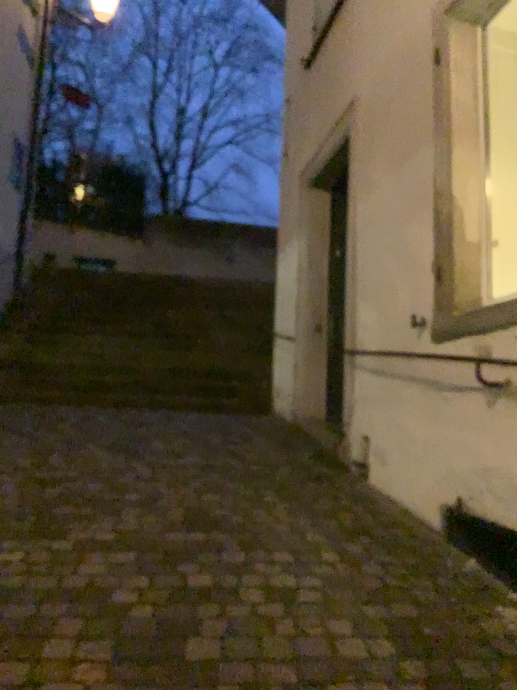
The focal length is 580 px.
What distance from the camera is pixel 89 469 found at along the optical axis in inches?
128

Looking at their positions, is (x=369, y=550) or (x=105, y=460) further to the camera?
(x=105, y=460)

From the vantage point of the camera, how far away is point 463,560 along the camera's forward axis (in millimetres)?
2270

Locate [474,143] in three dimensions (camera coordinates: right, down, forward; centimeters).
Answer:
(107, -96, 287)

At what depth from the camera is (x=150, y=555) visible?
2.12 meters

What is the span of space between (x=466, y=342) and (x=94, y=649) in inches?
72.0

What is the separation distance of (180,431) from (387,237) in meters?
2.10

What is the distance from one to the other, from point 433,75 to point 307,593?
247cm

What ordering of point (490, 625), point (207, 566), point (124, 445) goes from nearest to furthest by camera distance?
point (490, 625)
point (207, 566)
point (124, 445)

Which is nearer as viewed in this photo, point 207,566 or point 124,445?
point 207,566

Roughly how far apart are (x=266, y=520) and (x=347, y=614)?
2.72 feet

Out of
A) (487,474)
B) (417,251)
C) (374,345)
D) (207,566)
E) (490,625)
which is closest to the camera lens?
(490,625)

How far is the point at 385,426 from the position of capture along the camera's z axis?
3.19m

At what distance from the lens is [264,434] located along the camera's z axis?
444cm

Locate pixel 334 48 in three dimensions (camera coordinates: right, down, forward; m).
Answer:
(0.60, -2.25, 4.54)

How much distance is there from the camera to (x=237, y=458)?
3.66 metres

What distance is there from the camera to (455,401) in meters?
2.51

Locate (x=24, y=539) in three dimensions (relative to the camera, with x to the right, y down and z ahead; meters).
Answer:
(-0.89, 0.77, 2.23)

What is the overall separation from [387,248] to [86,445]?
2.27m

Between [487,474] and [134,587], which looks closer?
[134,587]

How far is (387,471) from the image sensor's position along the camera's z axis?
3.10 m

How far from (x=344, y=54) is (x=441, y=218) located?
205cm

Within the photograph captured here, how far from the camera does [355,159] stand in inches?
152
